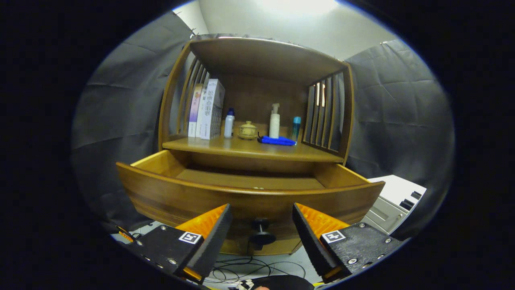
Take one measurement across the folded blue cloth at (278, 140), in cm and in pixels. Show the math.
Real span ≈ 15.1 cm
Edge pixels: (258, 138), (295, 142)
Span in pixels = √((295 − 258)² + (142 − 138)²) = 37 px
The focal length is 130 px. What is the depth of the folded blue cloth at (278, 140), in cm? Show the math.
Distance from the camera = focal length × real span ÷ span in pixels = 130 × 15.1 ÷ 37 = 53.1 cm
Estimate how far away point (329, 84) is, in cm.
43.6
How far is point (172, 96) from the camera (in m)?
0.274
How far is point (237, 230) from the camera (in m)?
0.159
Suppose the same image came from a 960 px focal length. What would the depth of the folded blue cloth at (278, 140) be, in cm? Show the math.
Distance from the camera = focal length × real span ÷ span in pixels = 960 × 15.1 ÷ 37 = 391.8 cm
